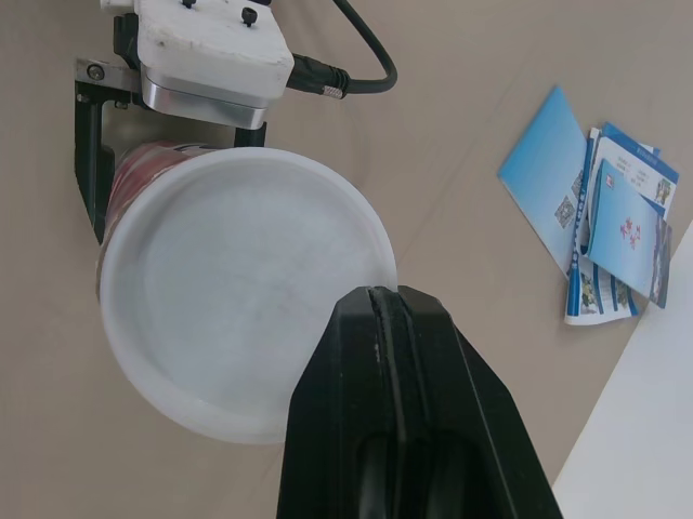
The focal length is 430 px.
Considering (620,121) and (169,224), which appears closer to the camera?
(169,224)

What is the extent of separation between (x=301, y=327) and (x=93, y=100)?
0.469 ft

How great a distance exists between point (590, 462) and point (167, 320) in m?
0.554

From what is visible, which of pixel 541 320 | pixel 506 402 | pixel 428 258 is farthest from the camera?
pixel 541 320

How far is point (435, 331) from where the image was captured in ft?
0.231

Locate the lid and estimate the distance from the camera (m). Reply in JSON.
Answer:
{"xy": [239, 293], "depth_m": 0.103}

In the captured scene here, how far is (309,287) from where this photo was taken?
10.7 cm

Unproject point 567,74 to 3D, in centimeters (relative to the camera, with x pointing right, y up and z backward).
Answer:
(19.9, 16.9, -38.3)

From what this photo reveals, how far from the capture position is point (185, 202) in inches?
3.59

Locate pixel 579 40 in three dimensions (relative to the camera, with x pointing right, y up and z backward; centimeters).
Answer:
(21.0, 20.0, -38.2)

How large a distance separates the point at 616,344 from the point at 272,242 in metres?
0.551

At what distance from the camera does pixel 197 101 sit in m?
0.142

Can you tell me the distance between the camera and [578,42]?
38.2cm

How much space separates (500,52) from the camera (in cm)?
33.6

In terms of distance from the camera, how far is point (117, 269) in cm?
8.6

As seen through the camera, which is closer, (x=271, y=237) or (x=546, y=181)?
(x=271, y=237)

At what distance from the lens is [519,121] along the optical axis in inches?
14.18

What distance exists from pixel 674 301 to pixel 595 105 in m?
0.281
